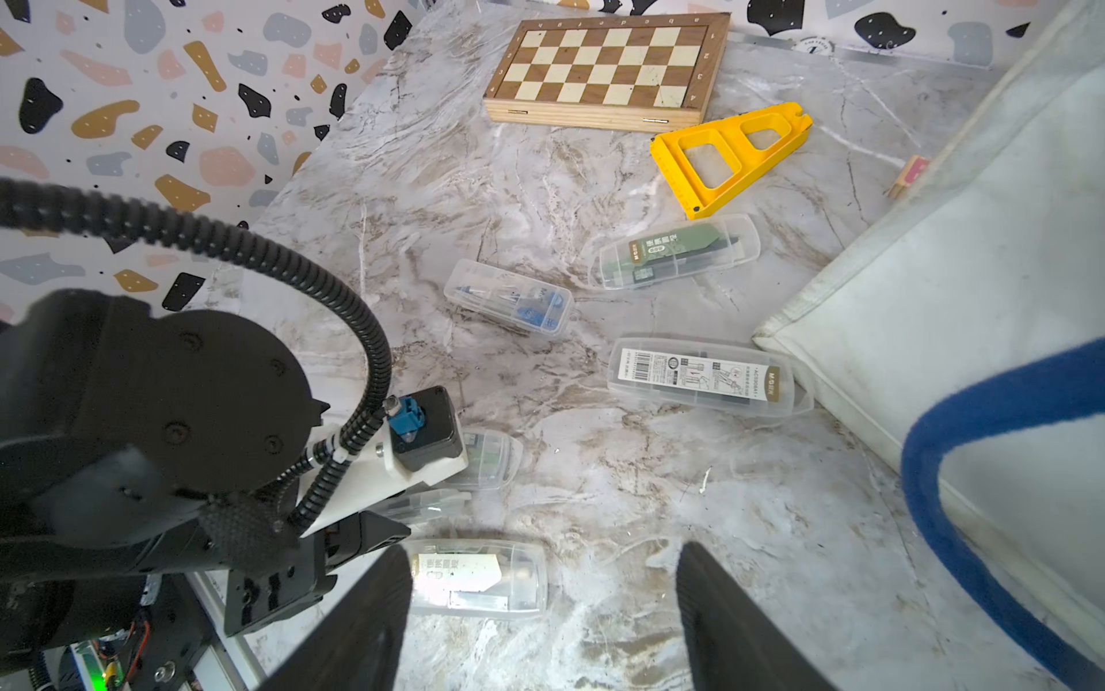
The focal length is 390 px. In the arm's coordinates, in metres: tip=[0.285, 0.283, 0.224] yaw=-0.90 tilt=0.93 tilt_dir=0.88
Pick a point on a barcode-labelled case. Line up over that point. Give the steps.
Barcode-labelled case: pixel (700, 377)
Where the gripper would land: (622, 547)
Error right in the picture ≈ 0.066 m
Error up in the picture ≈ 0.104 m
Picture right, in the arm's axes = (cos(yaw), sin(yaw)) = (cos(-0.90), sin(-0.90)) = (0.622, -0.783)
Picture up, in the arm's axes = (-sin(yaw), cos(yaw)) = (0.783, 0.622)
Move = error right · picture right + error up · picture up = 0.066 · (0.622, -0.783) + 0.104 · (0.783, 0.622) = (0.122, 0.013) m
Target = tip + move = (0.285, 0.283) + (0.122, 0.013) = (0.407, 0.296) m
Distance to move = √(0.122² + 0.013²) = 0.123 m
Lined up before moving (within 0.02 m)? 0.123 ≥ 0.02, so no
